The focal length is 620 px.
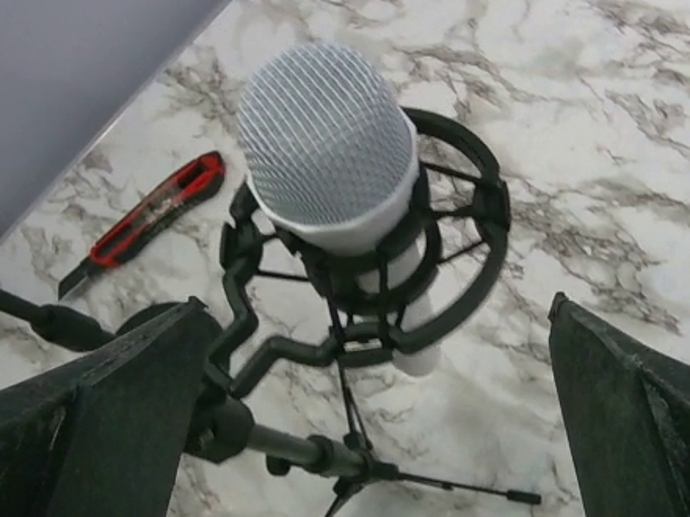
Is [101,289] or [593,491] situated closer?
[593,491]

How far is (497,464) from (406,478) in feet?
0.215

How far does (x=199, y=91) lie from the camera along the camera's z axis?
632mm

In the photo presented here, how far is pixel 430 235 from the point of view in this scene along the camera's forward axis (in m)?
0.207

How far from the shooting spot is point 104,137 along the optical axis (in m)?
0.642

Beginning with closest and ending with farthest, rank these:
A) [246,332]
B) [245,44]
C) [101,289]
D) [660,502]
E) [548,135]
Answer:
[660,502] < [246,332] < [548,135] < [101,289] < [245,44]

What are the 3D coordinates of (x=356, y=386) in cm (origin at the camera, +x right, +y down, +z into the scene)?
(1.0, 9.8, 48.2)

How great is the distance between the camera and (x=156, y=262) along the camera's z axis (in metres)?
0.570

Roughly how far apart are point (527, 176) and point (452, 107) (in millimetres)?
99

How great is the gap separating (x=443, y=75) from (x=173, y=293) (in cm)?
31.5

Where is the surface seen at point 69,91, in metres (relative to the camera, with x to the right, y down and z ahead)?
(-0.277, -0.169, 0.640)

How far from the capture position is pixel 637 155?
491mm

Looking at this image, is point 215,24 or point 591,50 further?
point 215,24

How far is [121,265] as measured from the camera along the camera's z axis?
577 millimetres

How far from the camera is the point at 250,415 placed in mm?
212

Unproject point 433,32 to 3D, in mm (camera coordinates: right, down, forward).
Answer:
(87, -222, 589)

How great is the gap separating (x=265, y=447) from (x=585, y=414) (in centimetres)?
15.8

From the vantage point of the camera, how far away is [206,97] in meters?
0.628

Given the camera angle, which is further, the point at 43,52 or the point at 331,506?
the point at 43,52

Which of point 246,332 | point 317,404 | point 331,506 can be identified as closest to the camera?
point 246,332

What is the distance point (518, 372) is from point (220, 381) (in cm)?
31.4

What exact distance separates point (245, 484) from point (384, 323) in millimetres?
336

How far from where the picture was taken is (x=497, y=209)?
0.656 ft
